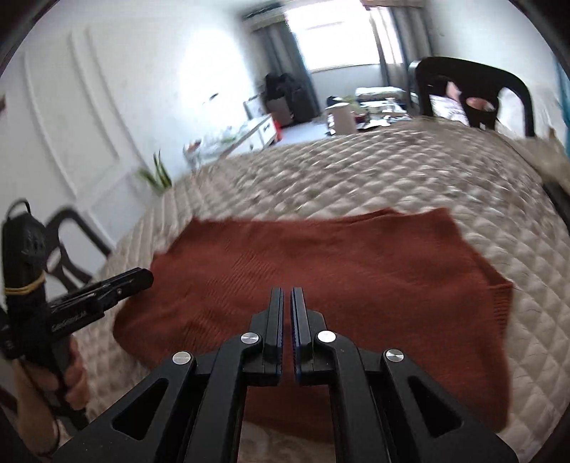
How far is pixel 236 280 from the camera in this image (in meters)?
0.195

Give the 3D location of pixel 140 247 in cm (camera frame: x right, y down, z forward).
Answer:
(-26.2, 1.5, 34.1)

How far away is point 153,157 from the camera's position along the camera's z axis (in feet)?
4.803

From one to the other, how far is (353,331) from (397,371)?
7.3 centimetres

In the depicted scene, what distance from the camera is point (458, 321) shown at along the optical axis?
0.103 metres

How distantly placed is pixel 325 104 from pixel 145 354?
13.968 feet

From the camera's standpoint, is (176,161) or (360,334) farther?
(176,161)

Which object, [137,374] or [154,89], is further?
[154,89]

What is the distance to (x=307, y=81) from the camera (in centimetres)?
312.6

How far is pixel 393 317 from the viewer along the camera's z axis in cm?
12.6

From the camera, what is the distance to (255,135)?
233.3cm

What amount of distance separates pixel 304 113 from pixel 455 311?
3980 millimetres

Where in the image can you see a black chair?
(473, 85)

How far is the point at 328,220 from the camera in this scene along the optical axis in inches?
8.86

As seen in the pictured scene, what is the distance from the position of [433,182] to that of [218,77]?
9.738ft

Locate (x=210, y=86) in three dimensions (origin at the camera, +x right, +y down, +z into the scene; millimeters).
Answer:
(-880, -1825, 2045)

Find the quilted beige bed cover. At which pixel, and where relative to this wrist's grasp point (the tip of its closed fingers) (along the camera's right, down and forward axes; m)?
[356, 177], offset (0.099, -0.121, 0.154)

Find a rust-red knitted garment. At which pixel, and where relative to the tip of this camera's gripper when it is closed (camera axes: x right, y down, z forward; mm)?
(338, 263), offset (45, -16, 51)

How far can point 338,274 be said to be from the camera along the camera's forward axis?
17.1 cm

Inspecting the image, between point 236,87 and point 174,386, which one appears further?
point 236,87
